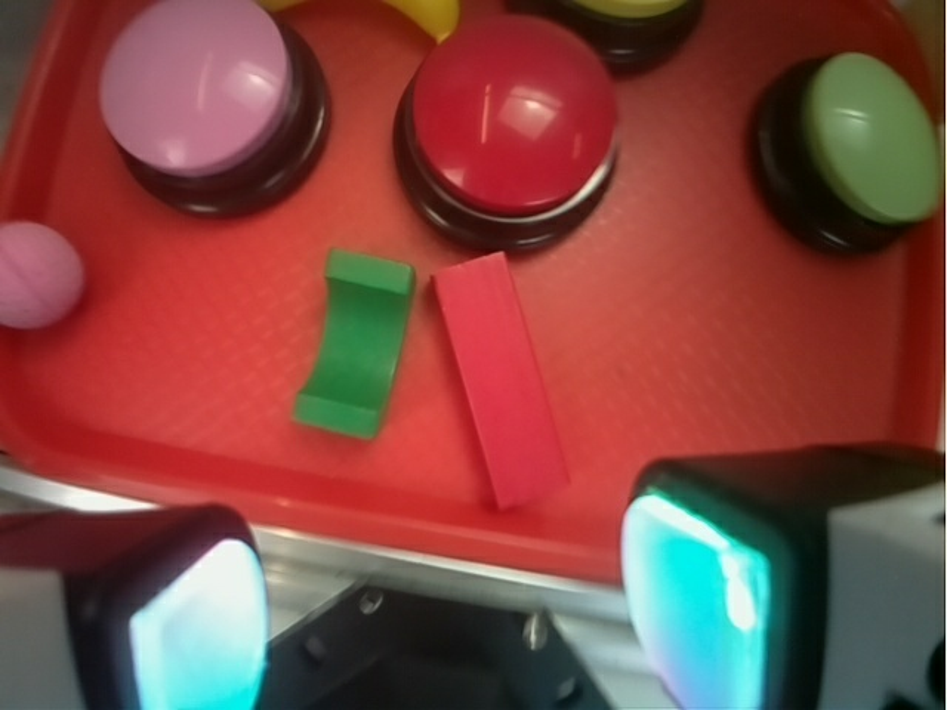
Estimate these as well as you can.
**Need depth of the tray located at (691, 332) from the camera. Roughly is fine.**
The distance from the camera to the tray located at (691, 332) is 20 cm.

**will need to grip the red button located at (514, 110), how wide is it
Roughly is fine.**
The red button located at (514, 110) has a width of 7 cm.

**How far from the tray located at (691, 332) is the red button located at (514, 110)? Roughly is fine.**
Straight-line distance, the red button located at (514, 110) to the tray located at (691, 332): 11 cm.

